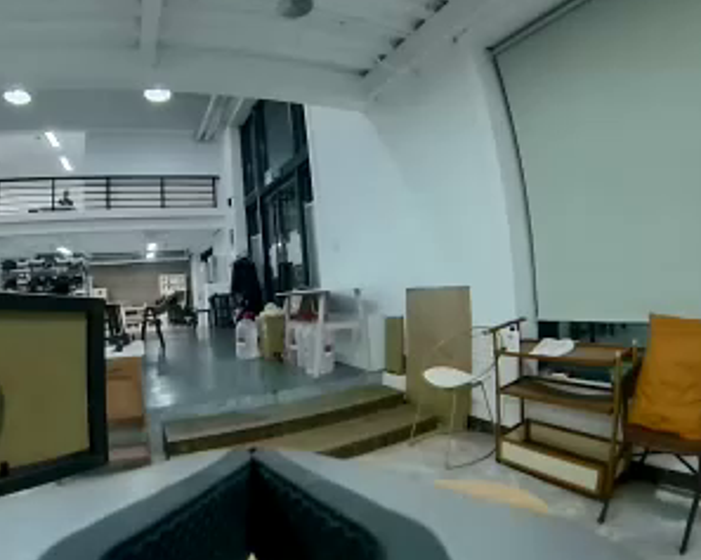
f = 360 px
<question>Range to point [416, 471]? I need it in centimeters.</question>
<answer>That's 117.1 cm.</answer>
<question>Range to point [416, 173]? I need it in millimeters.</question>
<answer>It's roughly 1665 mm from the lens.</answer>
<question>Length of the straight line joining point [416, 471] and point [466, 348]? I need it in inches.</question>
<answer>About 21.1 in.</answer>
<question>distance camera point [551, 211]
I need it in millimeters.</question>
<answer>Its depth is about 1286 mm.</answer>
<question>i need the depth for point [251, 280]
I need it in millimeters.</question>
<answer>Roughly 3502 mm.</answer>
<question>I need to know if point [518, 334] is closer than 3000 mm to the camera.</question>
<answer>yes</answer>
